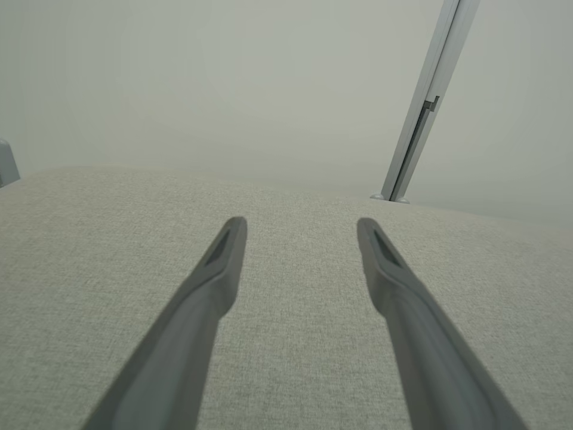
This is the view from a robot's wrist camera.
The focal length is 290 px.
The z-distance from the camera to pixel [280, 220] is 35.2 cm.
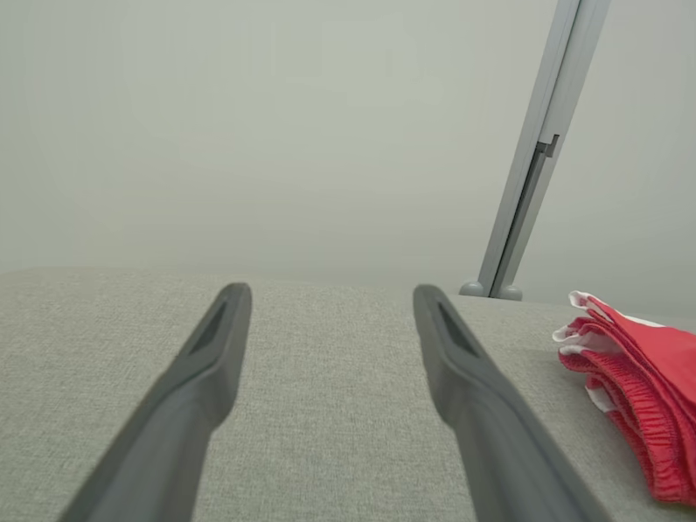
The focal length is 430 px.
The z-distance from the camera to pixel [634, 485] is 24.0 cm.
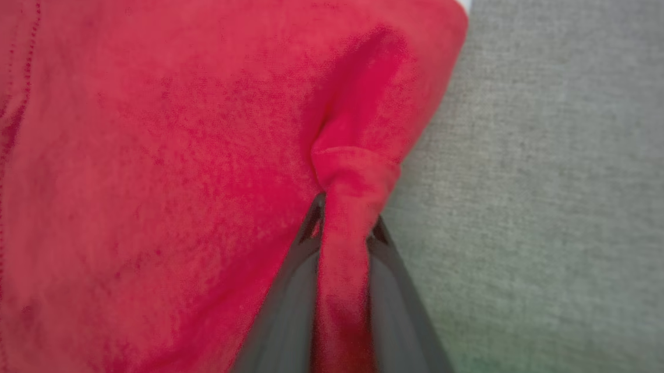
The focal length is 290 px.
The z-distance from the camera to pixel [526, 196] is 8.4 cm.
